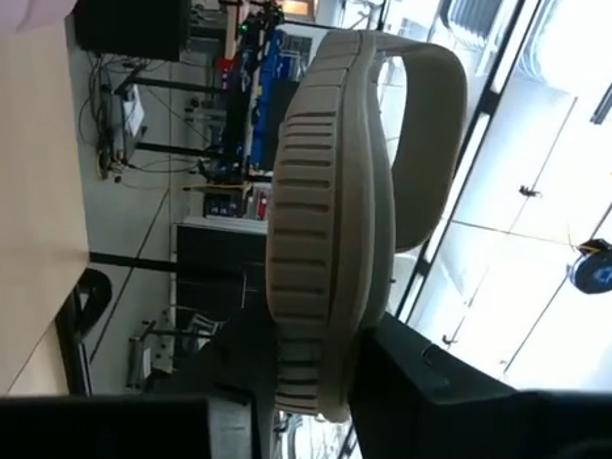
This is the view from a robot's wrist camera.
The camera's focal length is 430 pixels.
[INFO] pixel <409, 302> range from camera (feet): 11
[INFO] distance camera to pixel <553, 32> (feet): 8
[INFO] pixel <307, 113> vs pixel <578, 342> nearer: pixel <307, 113>
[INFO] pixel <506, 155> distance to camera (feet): 11
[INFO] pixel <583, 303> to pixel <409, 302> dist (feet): 4
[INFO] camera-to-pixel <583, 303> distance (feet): 9
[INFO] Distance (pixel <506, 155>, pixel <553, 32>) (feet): 3
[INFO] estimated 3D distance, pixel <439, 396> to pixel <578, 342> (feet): 10
